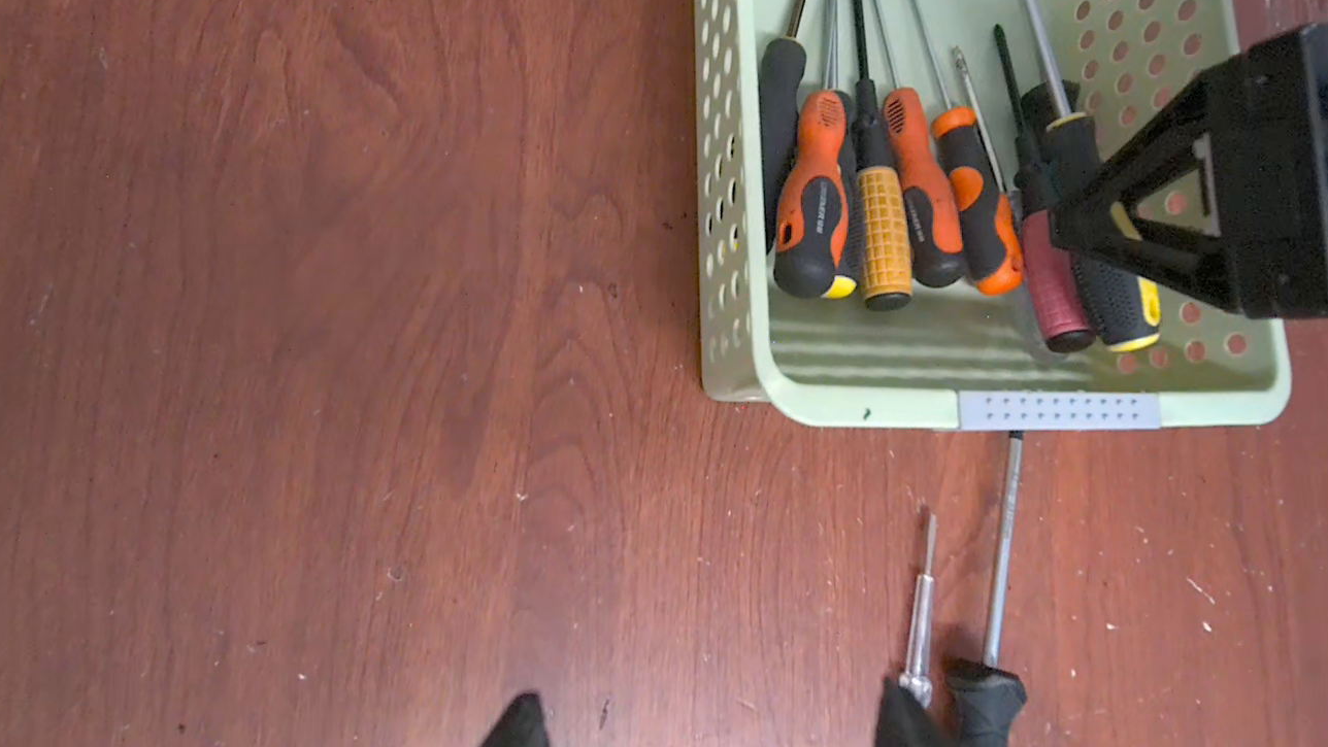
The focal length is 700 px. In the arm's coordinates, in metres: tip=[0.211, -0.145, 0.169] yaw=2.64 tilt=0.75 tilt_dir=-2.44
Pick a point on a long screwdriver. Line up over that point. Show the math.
Long screwdriver: at (784, 59)
Going straight down, the gripper lands at: (569, 580)
Gap right in the image ≈ 0.078 m
Gap up in the image ≈ 0.191 m
Image right, in the arm's axes = (cos(yaw), sin(yaw)) = (cos(2.64), sin(2.64)) = (-0.877, 0.481)
Image up, in the arm's axes = (-sin(yaw), cos(yaw)) = (-0.481, -0.877)
Move = gap right × image right + gap up × image up = 0.078 × (-0.877, 0.481) + 0.191 × (-0.481, -0.877) = (-0.160, -0.130) m
New position = tip + move = (0.211, -0.145) + (-0.160, -0.130) = (0.051, -0.275) m
Distance to move = √((-0.160)² + (-0.130)²) = 0.206 m
Already lined up (within 0.02 m)? 0.206 ≥ 0.02, so no
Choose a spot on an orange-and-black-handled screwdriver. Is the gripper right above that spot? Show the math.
Orange-and-black-handled screwdriver: at (811, 231)
Going straight down, the gripper lands at: (569, 580)
Gap right in the image ≈ 0.074 m
Gap up in the image ≈ 0.110 m
Image right, in the arm's axes = (cos(yaw), sin(yaw)) = (cos(2.64), sin(2.64)) = (-0.877, 0.481)
Image up, in the arm's axes = (-sin(yaw), cos(yaw)) = (-0.481, -0.877)
Move = gap right × image right + gap up × image up = 0.074 × (-0.877, 0.481) + 0.110 × (-0.481, -0.877) = (-0.118, -0.061) m
New position = tip + move = (0.211, -0.145) + (-0.118, -0.061) = (0.093, -0.206) m
Distance to move = √((-0.118)² + (-0.061)²) = 0.133 m
Lined up (within 0.02 m)? 0.133 ≥ 0.02, so no
